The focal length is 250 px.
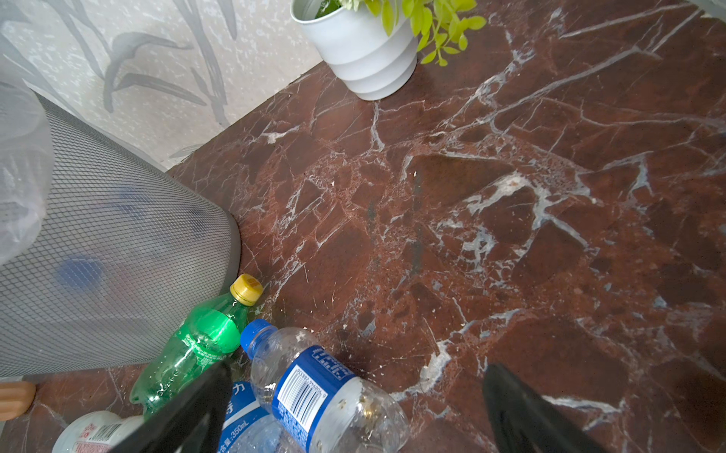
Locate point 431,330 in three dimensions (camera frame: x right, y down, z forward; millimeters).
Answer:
(63, 78, 207)

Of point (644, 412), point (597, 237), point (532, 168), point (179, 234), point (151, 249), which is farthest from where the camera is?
point (179, 234)

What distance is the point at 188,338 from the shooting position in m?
0.247

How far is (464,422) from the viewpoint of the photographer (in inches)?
6.95

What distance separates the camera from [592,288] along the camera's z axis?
17.1 cm

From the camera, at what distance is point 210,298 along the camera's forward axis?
0.998 ft

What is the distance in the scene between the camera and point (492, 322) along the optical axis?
0.624 feet

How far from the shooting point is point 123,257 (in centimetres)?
23.8

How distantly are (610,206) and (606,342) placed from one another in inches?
3.50

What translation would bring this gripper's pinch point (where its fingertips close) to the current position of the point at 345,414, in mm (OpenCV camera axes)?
(-4, 61, 68)

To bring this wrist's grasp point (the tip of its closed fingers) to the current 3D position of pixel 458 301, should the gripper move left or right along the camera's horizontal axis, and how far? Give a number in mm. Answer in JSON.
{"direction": "right", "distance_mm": 86}

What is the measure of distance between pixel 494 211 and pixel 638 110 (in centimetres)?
12.3

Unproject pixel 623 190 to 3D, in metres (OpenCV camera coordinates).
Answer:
(0.193, -0.025, 0.182)

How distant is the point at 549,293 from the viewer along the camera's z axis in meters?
0.181

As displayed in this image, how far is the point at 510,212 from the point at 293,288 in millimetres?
224

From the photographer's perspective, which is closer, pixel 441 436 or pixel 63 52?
pixel 441 436

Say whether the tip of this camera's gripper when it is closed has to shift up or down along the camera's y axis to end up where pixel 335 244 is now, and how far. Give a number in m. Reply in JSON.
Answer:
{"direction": "up", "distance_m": 0.034}

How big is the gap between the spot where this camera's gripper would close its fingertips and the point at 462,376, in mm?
133

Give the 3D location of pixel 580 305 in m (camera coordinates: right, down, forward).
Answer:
(0.152, 0.048, 0.171)

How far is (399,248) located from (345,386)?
0.392ft

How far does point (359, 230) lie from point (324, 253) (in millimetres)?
46

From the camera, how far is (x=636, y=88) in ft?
0.661

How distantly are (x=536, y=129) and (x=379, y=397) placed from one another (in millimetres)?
244

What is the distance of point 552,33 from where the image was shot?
25.1 cm

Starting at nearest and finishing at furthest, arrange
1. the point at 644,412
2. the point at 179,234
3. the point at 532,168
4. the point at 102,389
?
the point at 644,412, the point at 532,168, the point at 179,234, the point at 102,389

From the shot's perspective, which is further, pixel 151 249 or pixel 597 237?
pixel 151 249

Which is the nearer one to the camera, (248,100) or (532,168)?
(532,168)
